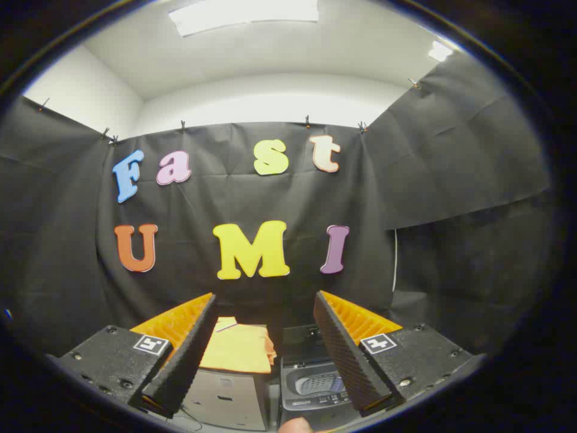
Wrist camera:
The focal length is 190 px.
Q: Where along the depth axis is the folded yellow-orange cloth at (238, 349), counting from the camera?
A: approximately 37.8 cm
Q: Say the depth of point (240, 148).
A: approximately 95.2 cm
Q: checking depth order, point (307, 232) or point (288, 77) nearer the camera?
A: point (307, 232)
